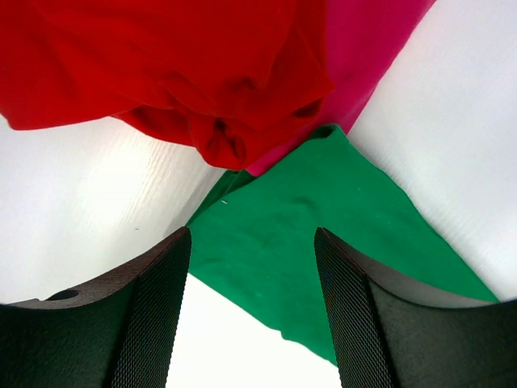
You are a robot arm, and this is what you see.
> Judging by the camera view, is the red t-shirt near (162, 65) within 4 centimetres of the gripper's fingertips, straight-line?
No
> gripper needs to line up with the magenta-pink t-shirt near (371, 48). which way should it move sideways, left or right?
right
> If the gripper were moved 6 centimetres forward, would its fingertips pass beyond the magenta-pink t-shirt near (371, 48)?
No
